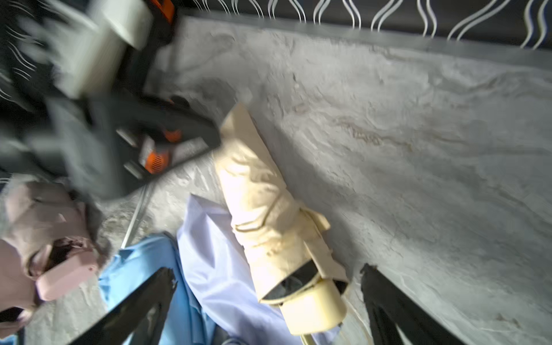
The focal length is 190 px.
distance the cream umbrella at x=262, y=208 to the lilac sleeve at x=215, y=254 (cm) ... 6.4
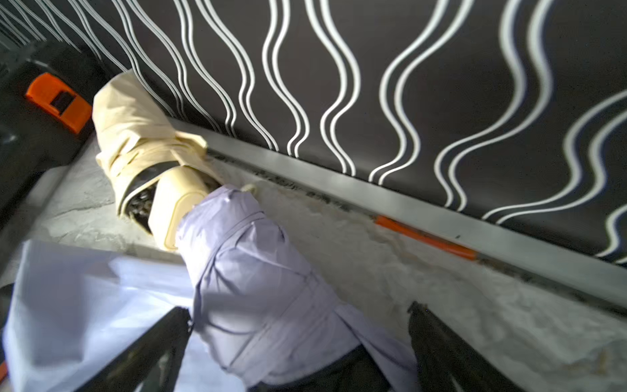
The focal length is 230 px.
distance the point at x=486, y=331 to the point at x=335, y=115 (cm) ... 14.8
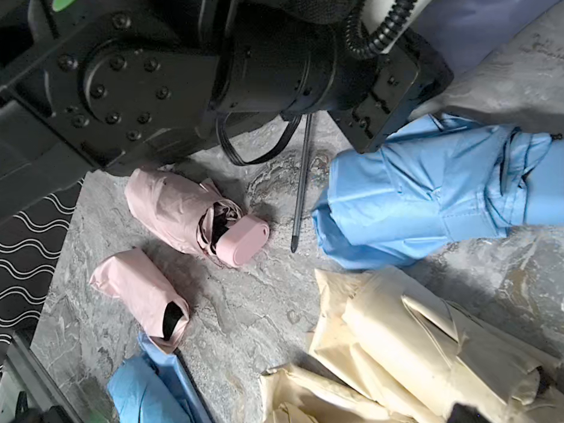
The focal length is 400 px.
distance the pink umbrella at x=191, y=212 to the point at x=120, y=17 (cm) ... 27.1
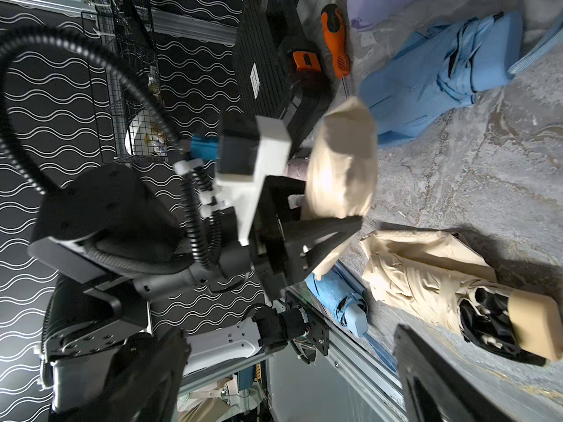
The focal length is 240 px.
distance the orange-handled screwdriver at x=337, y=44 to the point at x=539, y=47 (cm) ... 25.8
